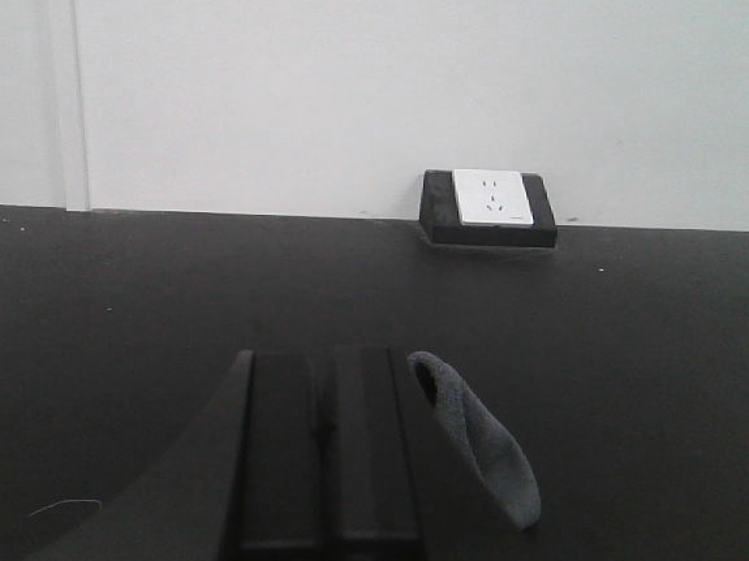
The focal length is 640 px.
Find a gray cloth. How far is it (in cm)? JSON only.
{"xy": [482, 443], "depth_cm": 35.1}
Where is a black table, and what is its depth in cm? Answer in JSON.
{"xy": [73, 342], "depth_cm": 50.1}
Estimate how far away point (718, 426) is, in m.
0.443
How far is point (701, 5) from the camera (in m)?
0.764
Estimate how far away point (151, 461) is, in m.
0.376
